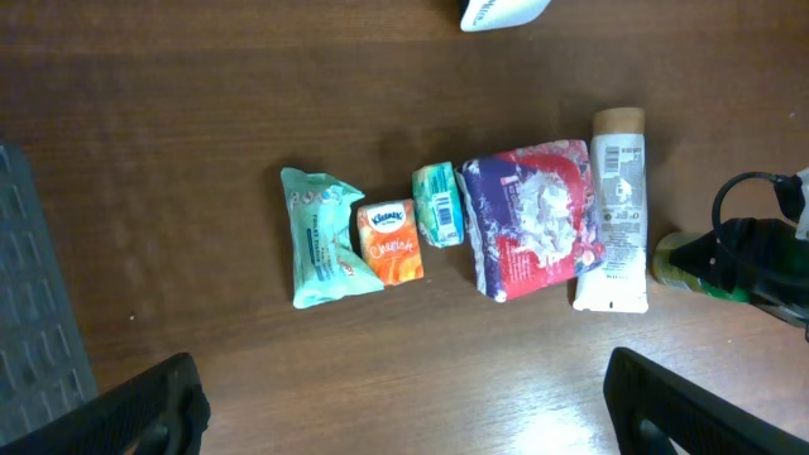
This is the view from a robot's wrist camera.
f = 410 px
To line the gripper up with the white packet near <611, 290>, it needs to move 21.8cm to the right.
Only counting the approach direction, the white packet near <611, 290> is forward of the fingertip plane by 29.0cm.
